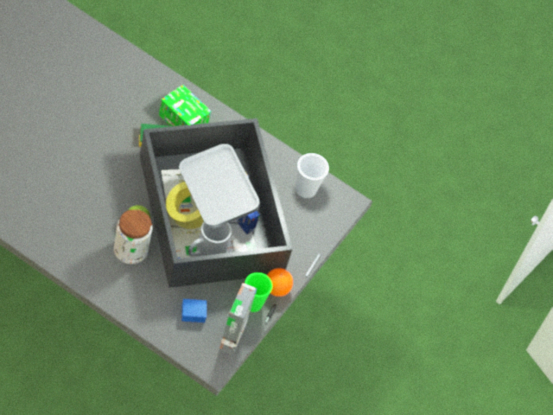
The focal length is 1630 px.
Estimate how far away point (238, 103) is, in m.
5.156
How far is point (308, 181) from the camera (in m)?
4.192
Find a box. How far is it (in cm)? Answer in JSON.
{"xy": [238, 319], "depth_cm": 383.9}
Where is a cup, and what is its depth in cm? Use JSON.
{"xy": [310, 175], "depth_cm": 427.7}
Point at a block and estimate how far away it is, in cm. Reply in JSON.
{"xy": [193, 310], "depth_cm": 400.2}
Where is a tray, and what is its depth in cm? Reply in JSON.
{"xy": [219, 186], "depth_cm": 410.8}
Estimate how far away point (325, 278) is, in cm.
485.6
